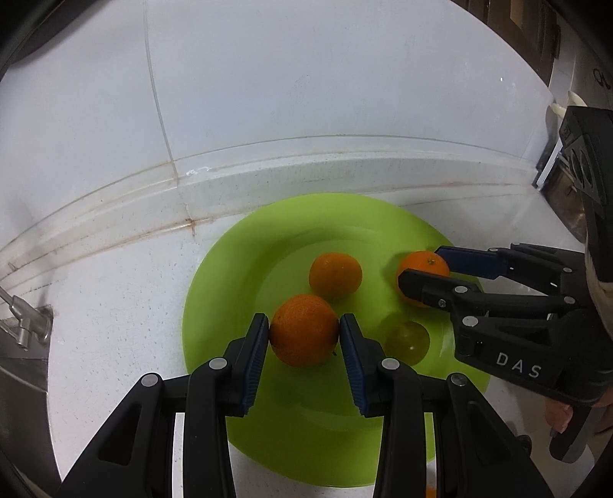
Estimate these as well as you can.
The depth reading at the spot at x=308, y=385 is 4.8 in.
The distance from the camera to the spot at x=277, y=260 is 6.8 in.
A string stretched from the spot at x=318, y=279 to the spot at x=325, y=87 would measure 6.1 in.
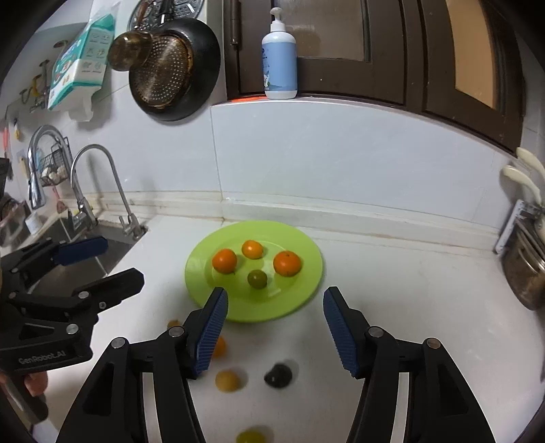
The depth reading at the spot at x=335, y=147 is 12.9 in.
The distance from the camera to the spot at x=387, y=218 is 14.5 in.
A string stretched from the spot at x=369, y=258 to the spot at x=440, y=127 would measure 10.9 in.
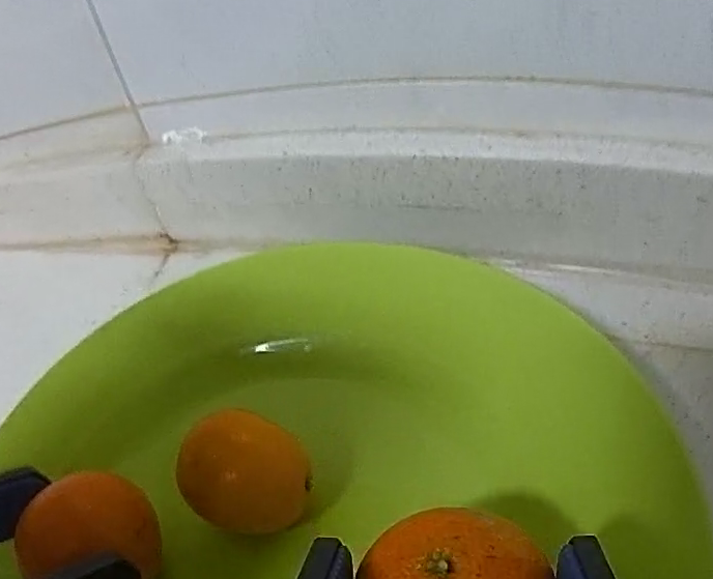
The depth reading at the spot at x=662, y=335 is 6.9 in.
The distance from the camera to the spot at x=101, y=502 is 5.6 in.
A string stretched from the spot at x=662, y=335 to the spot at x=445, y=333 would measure 2.6 in.
